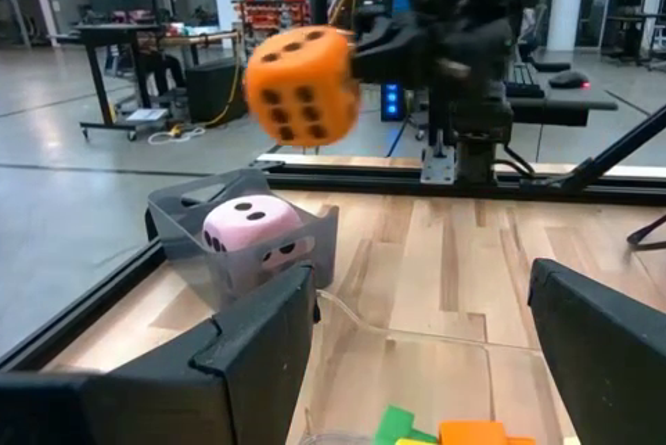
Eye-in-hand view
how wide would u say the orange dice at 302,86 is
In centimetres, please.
8.8 cm
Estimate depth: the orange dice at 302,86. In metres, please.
0.355 m
